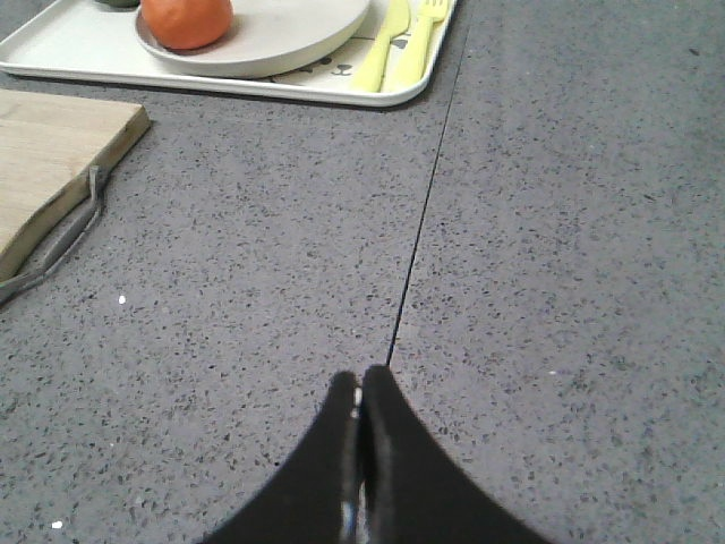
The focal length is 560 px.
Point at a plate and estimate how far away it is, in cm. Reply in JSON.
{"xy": [275, 36], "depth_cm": 48.7}
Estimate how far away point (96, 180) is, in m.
0.360
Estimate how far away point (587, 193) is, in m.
0.329
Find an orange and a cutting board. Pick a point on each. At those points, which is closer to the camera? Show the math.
Orange: at (182, 23), depth ≈ 44.1 cm
Cutting board: at (53, 136), depth ≈ 38.6 cm
Depths: 38.6 < 44.1
Closer: cutting board
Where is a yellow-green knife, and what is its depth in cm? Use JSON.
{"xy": [368, 76], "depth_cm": 42.1}
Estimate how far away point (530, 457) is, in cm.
23.0
